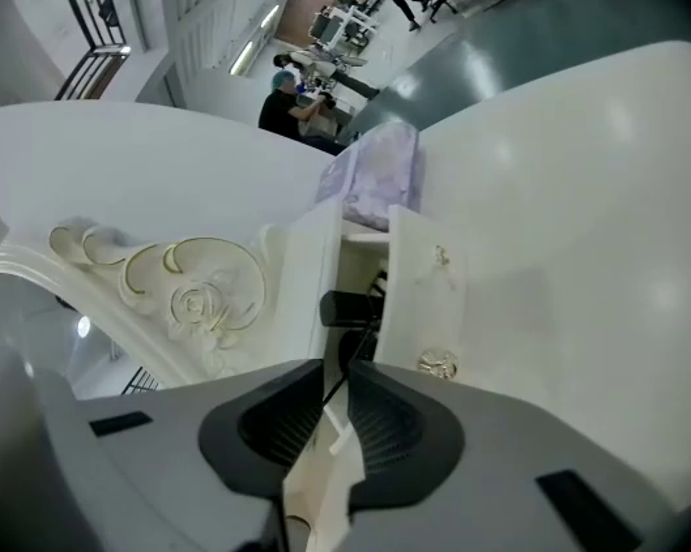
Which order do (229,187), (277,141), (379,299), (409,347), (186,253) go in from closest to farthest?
(409,347) < (379,299) < (186,253) < (229,187) < (277,141)

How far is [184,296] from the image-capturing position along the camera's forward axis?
185 mm

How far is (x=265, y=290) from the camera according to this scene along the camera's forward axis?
240 millimetres

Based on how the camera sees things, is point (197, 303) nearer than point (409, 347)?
No

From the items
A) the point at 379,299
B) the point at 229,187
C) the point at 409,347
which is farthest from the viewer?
the point at 229,187

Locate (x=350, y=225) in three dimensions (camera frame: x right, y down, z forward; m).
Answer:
(0.005, -0.044, 0.165)

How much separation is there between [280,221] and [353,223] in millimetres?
124

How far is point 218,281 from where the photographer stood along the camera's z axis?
20.7cm

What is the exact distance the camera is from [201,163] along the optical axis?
8.16 inches

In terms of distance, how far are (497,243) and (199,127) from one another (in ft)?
1.27

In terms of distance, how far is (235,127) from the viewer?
0.757 feet

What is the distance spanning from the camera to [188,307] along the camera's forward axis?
18.7cm

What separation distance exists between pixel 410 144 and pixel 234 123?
270 millimetres

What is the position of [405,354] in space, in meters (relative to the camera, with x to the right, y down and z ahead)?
(0.034, 0.044, 0.105)

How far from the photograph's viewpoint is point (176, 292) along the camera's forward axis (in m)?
0.19

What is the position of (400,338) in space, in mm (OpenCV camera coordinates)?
(30, 34, 103)

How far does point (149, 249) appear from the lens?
0.17 m

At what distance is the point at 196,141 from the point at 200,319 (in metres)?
0.25

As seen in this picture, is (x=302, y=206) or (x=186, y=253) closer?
(x=186, y=253)

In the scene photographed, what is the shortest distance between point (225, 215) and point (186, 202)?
2.21 inches

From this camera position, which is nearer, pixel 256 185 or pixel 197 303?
pixel 197 303

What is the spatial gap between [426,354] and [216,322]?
0.736 feet

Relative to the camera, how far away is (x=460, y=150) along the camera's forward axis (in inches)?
5.79
